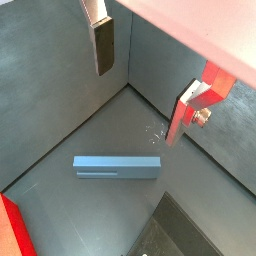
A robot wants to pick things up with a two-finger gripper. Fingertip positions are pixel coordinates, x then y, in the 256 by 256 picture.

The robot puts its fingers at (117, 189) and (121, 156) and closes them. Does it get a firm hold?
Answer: Yes

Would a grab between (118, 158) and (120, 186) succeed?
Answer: Yes

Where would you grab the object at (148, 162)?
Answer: [[122, 154], [123, 191]]

